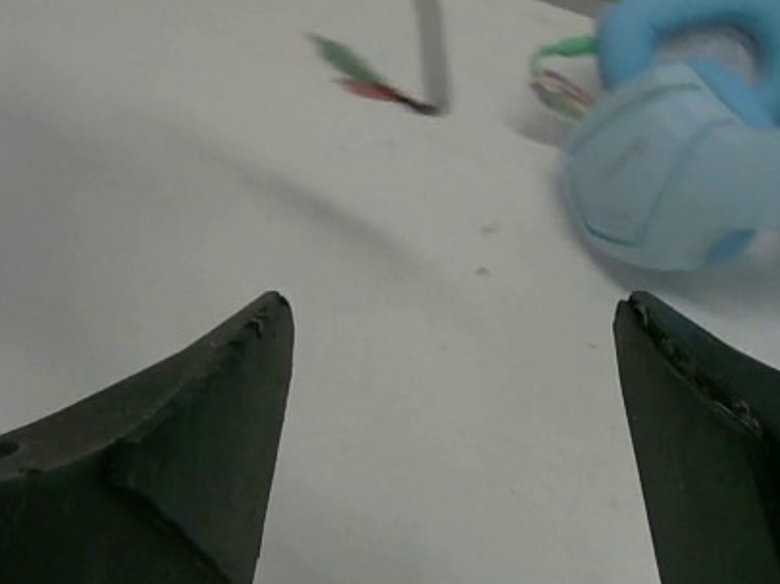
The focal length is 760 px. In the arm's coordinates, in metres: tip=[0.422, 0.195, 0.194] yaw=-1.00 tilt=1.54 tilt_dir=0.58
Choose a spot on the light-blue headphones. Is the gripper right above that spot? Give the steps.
Light-blue headphones: at (692, 160)
Going straight down, the gripper lands at: (510, 576)
Error right in the image ≈ 0.086 m
Error up in the image ≈ 0.132 m
Image right, in the arm's axes = (cos(yaw), sin(yaw)) = (cos(-1.00), sin(-1.00)) = (0.540, -0.841)
Image up, in the arm's axes = (-sin(yaw), cos(yaw)) = (0.841, 0.540)
Move = error right · image right + error up · image up = 0.086 · (0.540, -0.841) + 0.132 · (0.841, 0.540) = (0.157, -0.001) m
New position = tip + move = (0.422, 0.195) + (0.157, -0.001) = (0.579, 0.194) m
Distance to move = √(0.157² + (-0.001)²) = 0.157 m
Lined up (within 0.02 m)? 0.157 ≥ 0.02, so no
